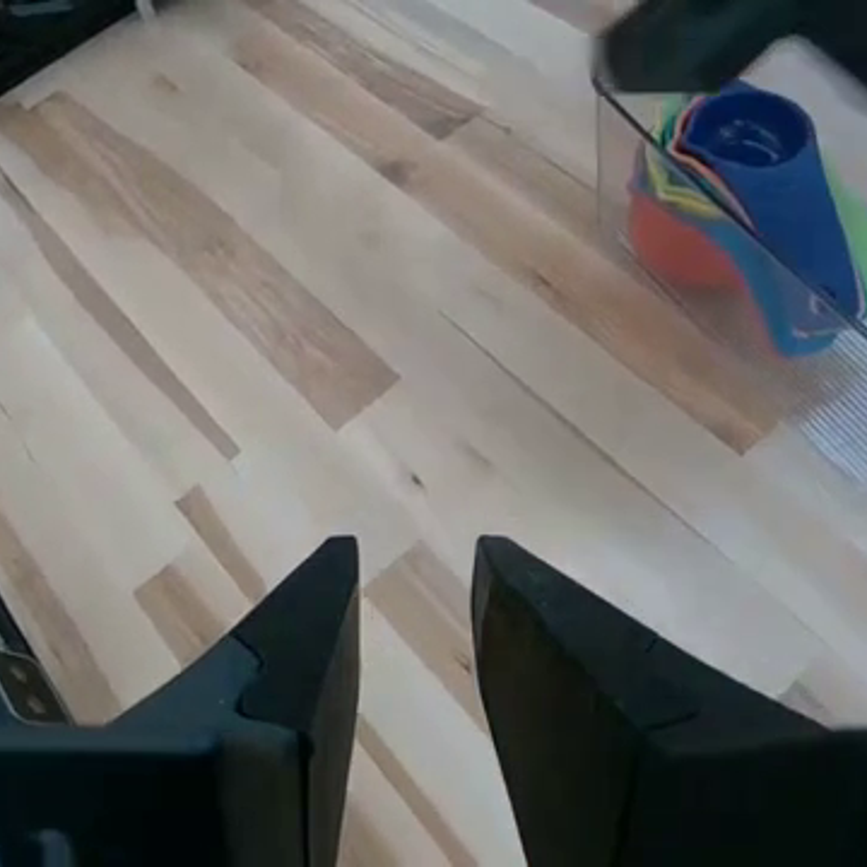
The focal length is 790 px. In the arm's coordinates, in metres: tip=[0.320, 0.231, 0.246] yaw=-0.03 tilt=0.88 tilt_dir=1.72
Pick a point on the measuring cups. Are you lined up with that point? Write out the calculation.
Measuring cups: at (745, 179)
Where the gripper would land if lowered vertically: (495, 769)
Offset right in the picture ≈ 0.130 m
Offset up in the picture ≈ 0.225 m
Picture right, in the arm's axes = (cos(yaw), sin(yaw)) = (cos(-0.03), sin(-0.03)) = (1.000, -0.030)
Picture up, in the arm's axes = (-sin(yaw), cos(yaw)) = (0.030, 1.000)
Move = offset right × picture right + offset up × picture up = 0.130 × (1.000, -0.030) + 0.225 × (0.030, 1.000) = (0.137, 0.221) m
Goal = tip + move = (0.320, 0.231) + (0.137, 0.221) = (0.457, 0.452) m
Distance to move = √(0.137² + 0.221²) = 0.260 m
Lined up (within 0.02 m)? 0.260 ≥ 0.02, so no
